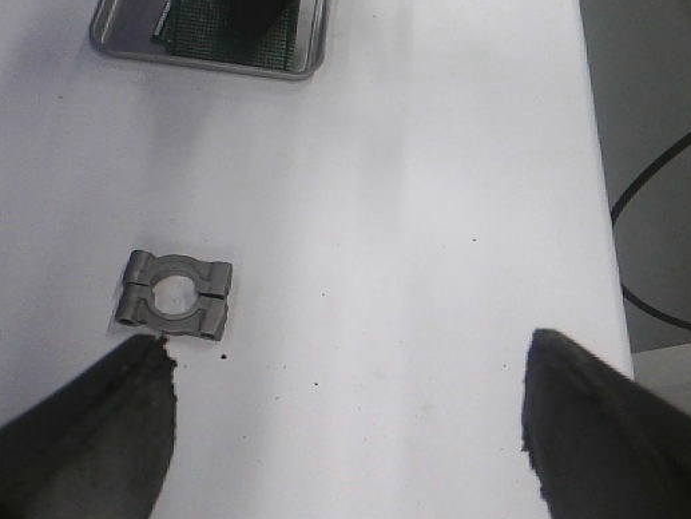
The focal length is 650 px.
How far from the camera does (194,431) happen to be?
31.8cm

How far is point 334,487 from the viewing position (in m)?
0.313

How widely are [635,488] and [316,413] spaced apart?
0.831ft

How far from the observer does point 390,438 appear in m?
0.324

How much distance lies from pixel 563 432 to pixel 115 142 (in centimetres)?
34.0

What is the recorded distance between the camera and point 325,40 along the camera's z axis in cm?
43.0

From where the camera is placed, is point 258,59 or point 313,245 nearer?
point 313,245

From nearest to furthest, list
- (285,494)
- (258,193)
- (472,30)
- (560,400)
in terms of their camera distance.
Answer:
1. (560,400)
2. (285,494)
3. (258,193)
4. (472,30)

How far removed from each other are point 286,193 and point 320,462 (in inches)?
5.87

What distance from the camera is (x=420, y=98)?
418 millimetres

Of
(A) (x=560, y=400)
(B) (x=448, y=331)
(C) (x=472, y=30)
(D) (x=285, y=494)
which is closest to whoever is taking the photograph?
(A) (x=560, y=400)

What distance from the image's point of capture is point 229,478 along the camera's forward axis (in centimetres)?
31.0

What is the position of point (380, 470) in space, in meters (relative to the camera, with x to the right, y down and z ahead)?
(0.016, 0.099, 0.318)

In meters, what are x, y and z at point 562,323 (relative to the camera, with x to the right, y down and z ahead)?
(0.117, 0.034, 0.359)

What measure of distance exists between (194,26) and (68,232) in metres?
0.162

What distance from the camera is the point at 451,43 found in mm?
440

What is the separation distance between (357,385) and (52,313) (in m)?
0.158

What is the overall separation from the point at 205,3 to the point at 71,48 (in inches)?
3.56

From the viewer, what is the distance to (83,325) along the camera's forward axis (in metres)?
0.334

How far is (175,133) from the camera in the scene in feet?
1.277

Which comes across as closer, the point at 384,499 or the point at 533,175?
the point at 384,499

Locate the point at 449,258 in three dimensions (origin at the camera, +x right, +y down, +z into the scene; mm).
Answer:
(59, 0, 369)
